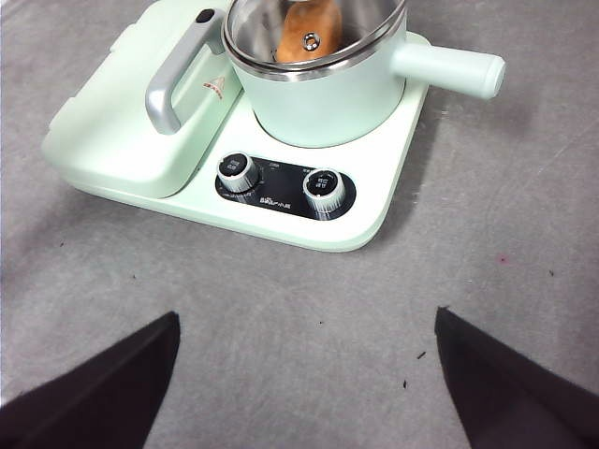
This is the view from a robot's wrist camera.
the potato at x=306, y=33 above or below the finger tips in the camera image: Above.
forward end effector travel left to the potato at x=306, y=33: 11.0 in.
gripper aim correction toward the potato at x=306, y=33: Left by 0.0 in, then up by 3.6 in.
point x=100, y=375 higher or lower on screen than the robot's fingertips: Lower.
